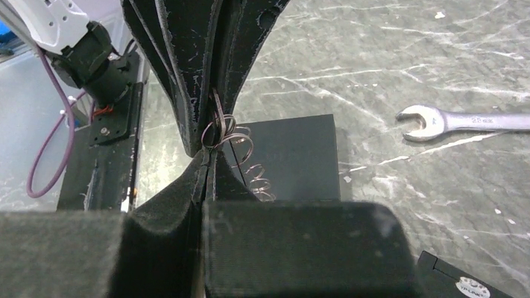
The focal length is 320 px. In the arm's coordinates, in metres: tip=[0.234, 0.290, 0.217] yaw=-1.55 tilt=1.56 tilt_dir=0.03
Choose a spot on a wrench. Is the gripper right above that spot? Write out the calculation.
Wrench: pixel (469, 121)
Going straight down, the gripper lands at: (212, 158)
Gap right in the picture ≈ 0.192 m
Gap up in the picture ≈ 0.120 m
Picture right, in the arm's axes = (cos(yaw), sin(yaw)) = (cos(-1.55), sin(-1.55)) = (0.021, -1.000)
Picture up, in the arm's axes = (-sin(yaw), cos(yaw)) = (1.000, 0.021)
Move = gap right · picture right + gap up · picture up = 0.192 · (0.021, -1.000) + 0.120 · (1.000, 0.021) = (0.124, -0.189) m
New position = tip + move = (0.234, 0.290) + (0.124, -0.189) = (0.358, 0.101) m
Distance to move = √(0.124² + (-0.189)²) = 0.226 m
Lined up (within 0.02 m)? 0.226 ≥ 0.02, so no
